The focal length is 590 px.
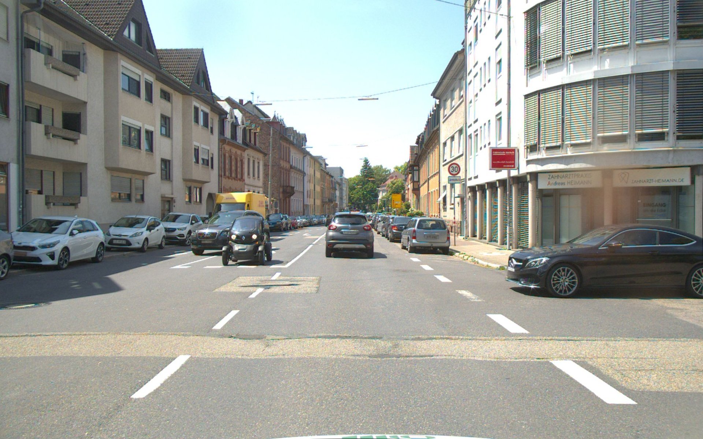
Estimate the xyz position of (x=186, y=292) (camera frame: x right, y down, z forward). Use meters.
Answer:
(-3.31, 1.42, 11.44)

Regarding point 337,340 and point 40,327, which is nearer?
point 337,340

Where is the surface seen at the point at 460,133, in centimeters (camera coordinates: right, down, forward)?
(636, -482, 3638)

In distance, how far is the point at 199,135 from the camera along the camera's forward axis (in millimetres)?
43691

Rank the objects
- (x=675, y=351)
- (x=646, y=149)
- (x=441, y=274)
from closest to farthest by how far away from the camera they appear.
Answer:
1. (x=675, y=351)
2. (x=441, y=274)
3. (x=646, y=149)

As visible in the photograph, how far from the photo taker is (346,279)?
13963 mm

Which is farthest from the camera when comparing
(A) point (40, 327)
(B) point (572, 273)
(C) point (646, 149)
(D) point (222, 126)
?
(D) point (222, 126)

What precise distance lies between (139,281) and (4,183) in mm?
12806

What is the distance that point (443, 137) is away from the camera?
142ft

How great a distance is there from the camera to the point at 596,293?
12010 mm

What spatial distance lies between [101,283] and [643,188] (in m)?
17.9

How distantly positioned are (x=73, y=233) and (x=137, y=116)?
16364mm

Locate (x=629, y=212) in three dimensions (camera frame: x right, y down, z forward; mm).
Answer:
(8699, -112, 18908)

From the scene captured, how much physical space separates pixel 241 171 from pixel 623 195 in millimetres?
44907

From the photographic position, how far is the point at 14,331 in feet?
26.1

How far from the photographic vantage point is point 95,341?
7.09 m

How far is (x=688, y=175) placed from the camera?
17368 millimetres

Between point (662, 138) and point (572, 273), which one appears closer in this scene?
point (572, 273)

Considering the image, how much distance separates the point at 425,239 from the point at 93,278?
13.1 metres

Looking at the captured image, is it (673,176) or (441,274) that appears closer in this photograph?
(441,274)

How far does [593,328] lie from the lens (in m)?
8.19

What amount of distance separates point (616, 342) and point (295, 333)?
4032 mm

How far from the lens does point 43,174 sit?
26639 mm
